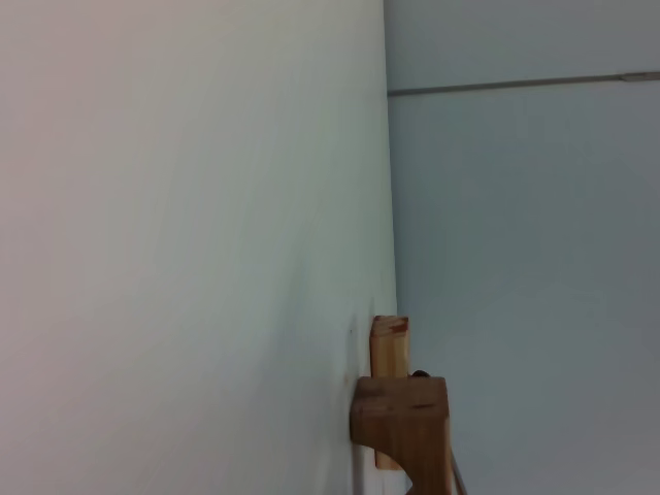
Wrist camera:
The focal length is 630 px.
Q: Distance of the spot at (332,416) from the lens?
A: Measured from the camera, the spot at (332,416) is 6.5 inches away.
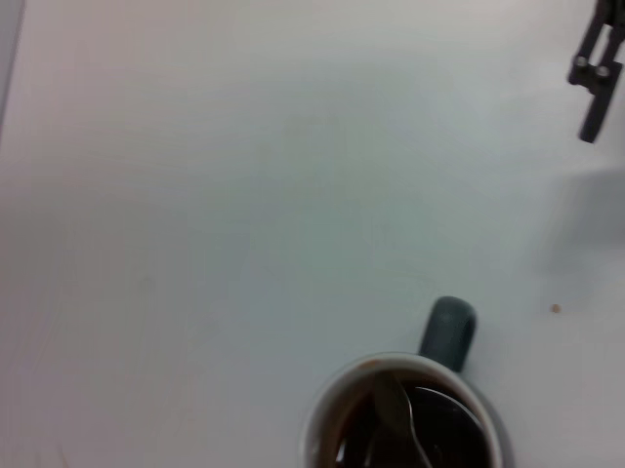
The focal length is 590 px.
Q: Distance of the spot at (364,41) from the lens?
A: Measured from the camera, the spot at (364,41) is 16.4 inches away.
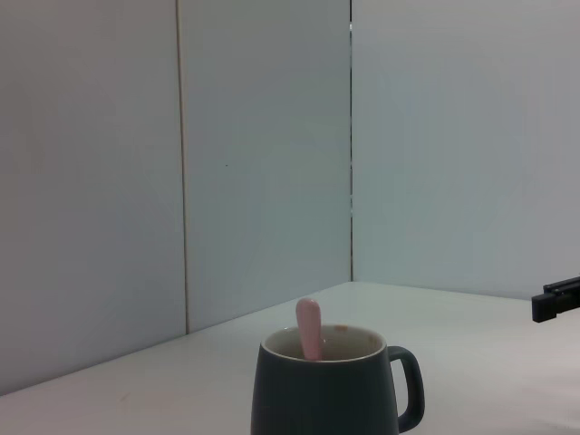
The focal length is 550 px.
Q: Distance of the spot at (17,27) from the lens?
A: Measured from the camera, the spot at (17,27) is 19.4 inches away.
